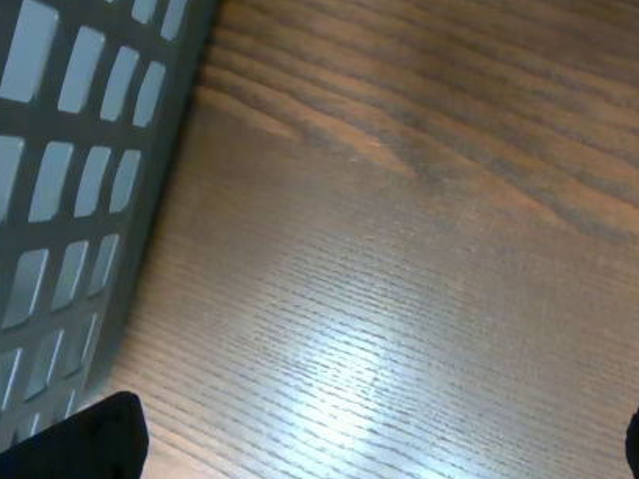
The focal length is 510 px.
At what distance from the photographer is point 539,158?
22.7 centimetres

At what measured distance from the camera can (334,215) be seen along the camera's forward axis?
0.254m

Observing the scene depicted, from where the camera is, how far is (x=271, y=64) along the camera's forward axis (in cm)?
25.6

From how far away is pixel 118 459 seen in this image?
0.095 meters

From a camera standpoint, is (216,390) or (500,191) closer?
(500,191)

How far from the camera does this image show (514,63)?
0.746 ft

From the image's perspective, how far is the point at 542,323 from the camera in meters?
0.232

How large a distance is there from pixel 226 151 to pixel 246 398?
0.422 feet

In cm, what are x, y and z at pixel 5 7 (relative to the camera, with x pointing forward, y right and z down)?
(13.1, -7.4, -5.5)

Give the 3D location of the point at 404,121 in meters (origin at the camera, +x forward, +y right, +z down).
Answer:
(0.242, 0.041, -0.057)

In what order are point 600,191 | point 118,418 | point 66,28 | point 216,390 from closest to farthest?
point 118,418 < point 66,28 < point 600,191 < point 216,390

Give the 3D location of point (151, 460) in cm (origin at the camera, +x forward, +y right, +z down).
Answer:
(28.9, -9.1, 12.1)

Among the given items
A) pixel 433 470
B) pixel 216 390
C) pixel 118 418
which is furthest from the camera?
pixel 216 390

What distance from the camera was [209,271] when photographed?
0.272 meters

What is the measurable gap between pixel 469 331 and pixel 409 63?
0.434 feet

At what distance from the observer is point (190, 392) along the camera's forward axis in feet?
0.919

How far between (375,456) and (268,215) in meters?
0.134

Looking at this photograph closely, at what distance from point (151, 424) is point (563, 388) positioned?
0.217 meters

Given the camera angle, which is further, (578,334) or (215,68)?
(215,68)

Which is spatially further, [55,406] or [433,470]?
[433,470]

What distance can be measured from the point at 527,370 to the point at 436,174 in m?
0.105

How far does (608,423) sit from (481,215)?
0.118 meters

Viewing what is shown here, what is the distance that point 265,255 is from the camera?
264 millimetres
